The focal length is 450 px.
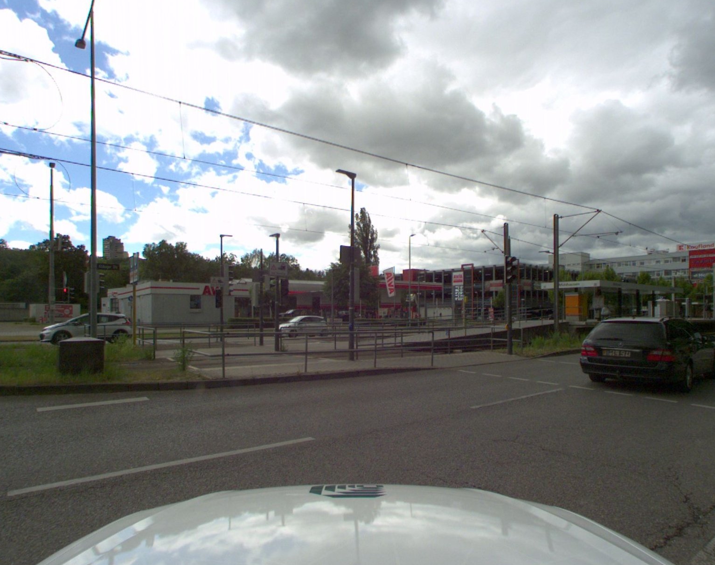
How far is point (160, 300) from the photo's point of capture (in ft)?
144

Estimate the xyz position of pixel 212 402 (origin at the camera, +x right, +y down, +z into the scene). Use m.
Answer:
(-2.36, 1.93, 7.13)

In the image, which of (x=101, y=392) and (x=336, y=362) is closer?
(x=101, y=392)

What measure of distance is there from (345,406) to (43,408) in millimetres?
4552

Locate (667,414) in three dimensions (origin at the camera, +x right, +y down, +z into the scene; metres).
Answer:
(4.72, 2.00, 6.99)

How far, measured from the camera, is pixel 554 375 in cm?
1088

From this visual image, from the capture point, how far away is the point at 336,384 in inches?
356

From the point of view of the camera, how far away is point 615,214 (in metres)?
27.1

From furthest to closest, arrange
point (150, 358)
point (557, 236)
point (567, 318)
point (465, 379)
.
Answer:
point (567, 318) → point (557, 236) → point (150, 358) → point (465, 379)

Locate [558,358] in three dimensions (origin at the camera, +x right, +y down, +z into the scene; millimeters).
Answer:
(6458, 2446, 14776)

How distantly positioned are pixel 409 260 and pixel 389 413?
43085mm

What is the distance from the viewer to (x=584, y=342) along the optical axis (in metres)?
9.39

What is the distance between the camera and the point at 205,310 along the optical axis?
153ft

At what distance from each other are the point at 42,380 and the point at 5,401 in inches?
34.1

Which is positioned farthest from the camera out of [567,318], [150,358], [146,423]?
[567,318]

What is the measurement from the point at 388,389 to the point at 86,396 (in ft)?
17.4

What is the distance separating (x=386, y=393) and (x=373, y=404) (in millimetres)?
1056

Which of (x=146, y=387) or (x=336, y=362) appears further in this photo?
(x=336, y=362)

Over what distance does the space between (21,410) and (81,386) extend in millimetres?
1270

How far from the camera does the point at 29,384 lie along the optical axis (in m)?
7.65

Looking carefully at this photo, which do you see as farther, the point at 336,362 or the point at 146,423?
the point at 336,362

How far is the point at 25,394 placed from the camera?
7363 millimetres

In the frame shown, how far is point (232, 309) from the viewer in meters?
48.4
